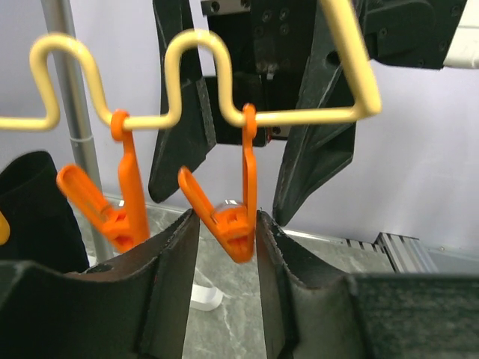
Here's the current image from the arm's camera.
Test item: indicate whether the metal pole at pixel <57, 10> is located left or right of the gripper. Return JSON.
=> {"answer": "left"}
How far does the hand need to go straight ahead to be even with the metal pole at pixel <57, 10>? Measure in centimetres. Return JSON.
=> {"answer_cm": 17.9}
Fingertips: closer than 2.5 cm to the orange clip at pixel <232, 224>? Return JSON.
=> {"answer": true}
